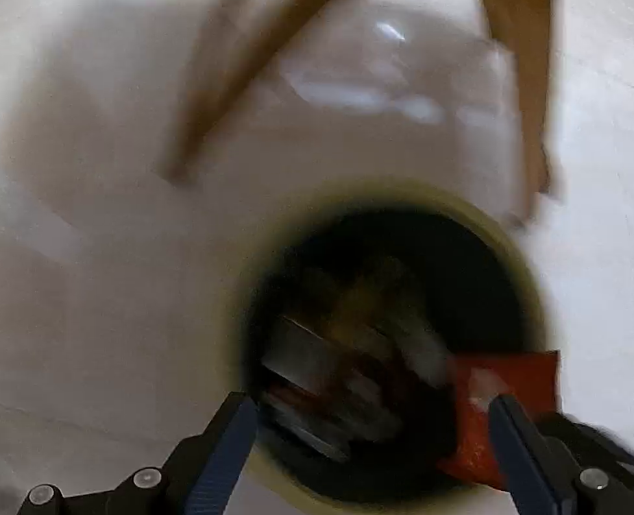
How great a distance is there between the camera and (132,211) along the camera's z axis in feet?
1.124

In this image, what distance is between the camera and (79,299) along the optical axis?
32.0cm

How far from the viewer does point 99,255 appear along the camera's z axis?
33.1 centimetres

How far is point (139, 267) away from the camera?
333 millimetres

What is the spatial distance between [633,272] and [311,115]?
416 millimetres

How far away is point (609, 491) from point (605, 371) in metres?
0.386

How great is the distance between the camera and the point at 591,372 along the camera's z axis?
33.8 centimetres

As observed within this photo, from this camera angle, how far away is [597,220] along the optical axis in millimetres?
383

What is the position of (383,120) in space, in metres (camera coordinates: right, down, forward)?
(0.064, -0.139, 0.385)

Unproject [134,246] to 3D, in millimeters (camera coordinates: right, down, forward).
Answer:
(-166, -13, 337)

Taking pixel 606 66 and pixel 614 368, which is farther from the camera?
pixel 606 66

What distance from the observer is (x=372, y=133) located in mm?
380

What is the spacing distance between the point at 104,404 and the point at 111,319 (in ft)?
0.246

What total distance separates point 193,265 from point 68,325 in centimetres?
13.6

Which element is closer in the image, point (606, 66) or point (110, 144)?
point (110, 144)

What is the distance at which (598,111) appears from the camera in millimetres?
424

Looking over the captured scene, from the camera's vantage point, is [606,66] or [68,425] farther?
[606,66]

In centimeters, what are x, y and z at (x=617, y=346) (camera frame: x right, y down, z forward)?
(33.6, 9.6, 34.8)

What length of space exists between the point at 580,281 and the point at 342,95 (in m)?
0.322

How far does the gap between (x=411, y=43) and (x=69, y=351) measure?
1.561 feet

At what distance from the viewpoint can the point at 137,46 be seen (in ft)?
1.234
